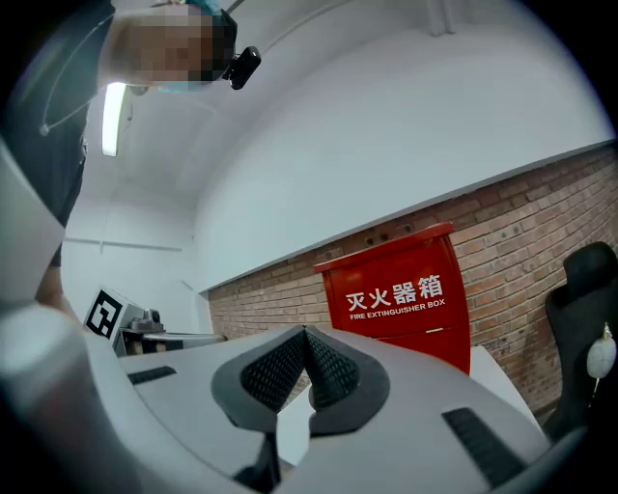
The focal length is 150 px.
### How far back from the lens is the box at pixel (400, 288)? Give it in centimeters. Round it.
about 29 cm

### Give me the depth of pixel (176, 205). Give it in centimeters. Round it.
about 201 cm

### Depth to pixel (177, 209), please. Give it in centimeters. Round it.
about 201 cm

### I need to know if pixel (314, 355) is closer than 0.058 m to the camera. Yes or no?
no

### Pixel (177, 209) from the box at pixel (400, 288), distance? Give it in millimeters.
about 3137 mm

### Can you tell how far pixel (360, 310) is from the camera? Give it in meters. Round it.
about 0.34 m

